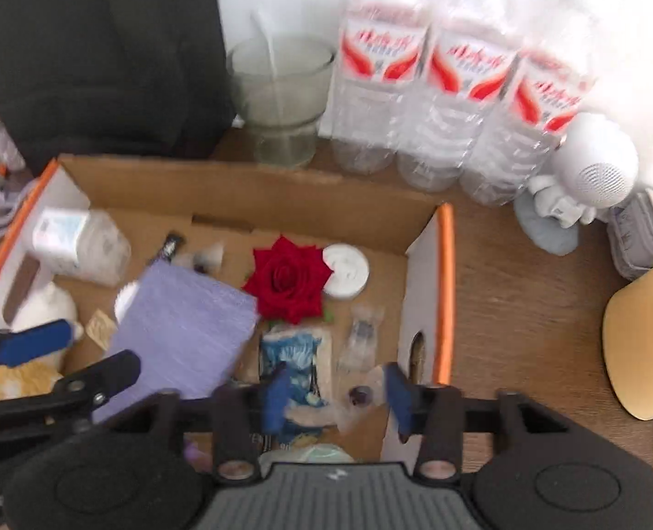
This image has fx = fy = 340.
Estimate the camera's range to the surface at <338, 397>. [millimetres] approximately 213 mm
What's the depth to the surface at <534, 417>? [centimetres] approximately 7.0 cm
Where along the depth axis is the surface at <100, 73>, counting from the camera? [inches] approximately 6.8 in
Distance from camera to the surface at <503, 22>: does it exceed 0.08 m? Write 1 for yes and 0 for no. 1
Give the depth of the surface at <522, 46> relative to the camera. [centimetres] approximately 16.7 cm
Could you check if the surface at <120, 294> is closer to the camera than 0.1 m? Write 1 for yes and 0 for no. 0
